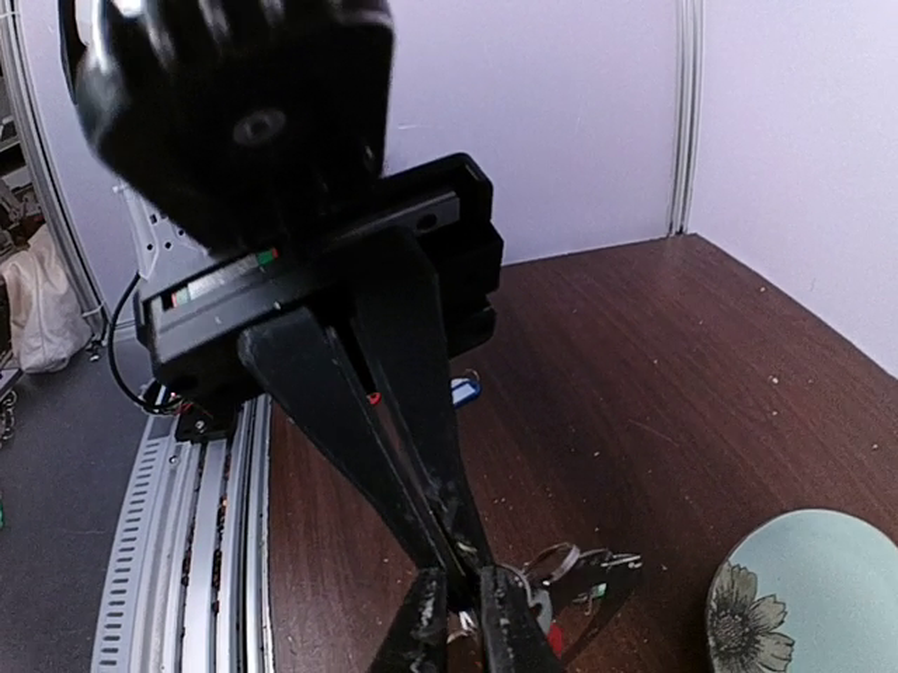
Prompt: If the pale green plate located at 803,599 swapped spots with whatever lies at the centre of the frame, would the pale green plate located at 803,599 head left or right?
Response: left

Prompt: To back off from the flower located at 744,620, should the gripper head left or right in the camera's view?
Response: left

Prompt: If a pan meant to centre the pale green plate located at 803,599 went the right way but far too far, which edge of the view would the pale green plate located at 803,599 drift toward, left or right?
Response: left

